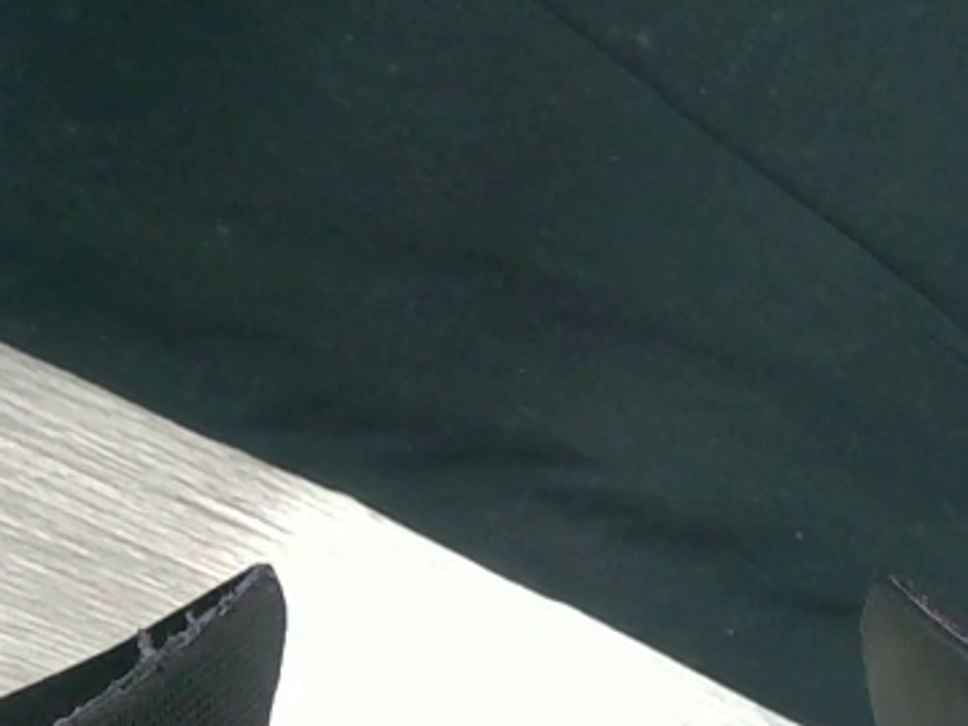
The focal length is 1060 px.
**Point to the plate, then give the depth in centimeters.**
No plate in this image

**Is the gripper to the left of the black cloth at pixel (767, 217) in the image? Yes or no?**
Yes

